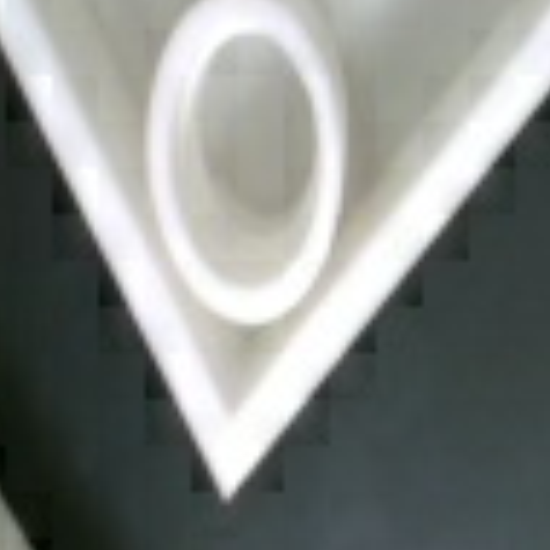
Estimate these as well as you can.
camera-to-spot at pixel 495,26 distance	6.9 inches
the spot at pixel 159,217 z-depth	6.4 inches
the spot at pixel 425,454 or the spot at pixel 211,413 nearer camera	The spot at pixel 211,413
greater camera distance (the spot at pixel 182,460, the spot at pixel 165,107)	The spot at pixel 182,460
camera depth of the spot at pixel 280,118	7.2 inches
